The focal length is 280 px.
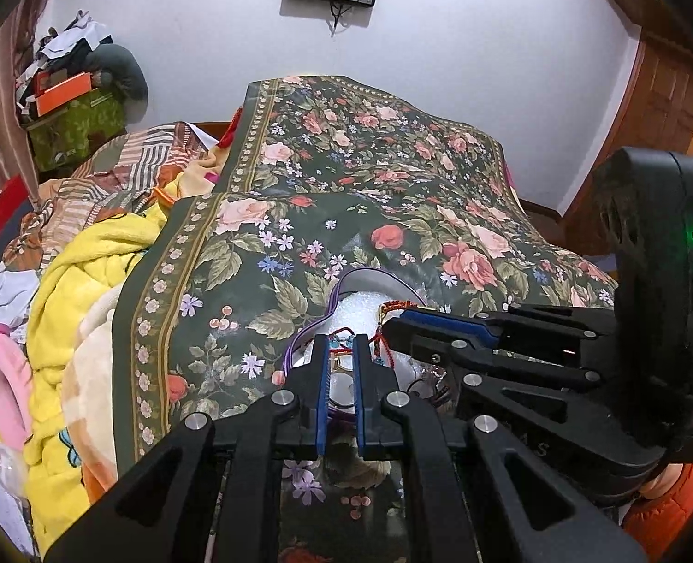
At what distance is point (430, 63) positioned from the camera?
107.2 cm

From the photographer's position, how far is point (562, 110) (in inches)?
47.72

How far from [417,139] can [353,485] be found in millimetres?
668

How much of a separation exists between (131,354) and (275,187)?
30.4cm

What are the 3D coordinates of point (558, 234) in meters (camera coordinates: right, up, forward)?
(1.688, 0.358, 1.771)

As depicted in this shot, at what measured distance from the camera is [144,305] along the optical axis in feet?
0.537

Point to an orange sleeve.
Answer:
[662,515]

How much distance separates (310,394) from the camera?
0.271 feet

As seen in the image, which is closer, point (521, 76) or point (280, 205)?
point (280, 205)

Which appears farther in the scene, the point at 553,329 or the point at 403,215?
the point at 403,215

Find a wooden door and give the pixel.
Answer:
(658, 109)

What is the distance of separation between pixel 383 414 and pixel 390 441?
0.010m

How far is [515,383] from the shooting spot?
0.082 m

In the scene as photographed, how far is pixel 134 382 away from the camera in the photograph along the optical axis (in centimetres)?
14.2

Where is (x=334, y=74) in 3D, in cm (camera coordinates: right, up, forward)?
(-5.5, 100.4, 110.8)

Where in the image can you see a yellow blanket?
(81, 307)

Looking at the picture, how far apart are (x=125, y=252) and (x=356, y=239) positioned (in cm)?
27.0

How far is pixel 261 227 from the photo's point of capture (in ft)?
0.738

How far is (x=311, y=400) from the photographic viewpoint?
80 mm

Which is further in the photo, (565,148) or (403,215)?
(565,148)
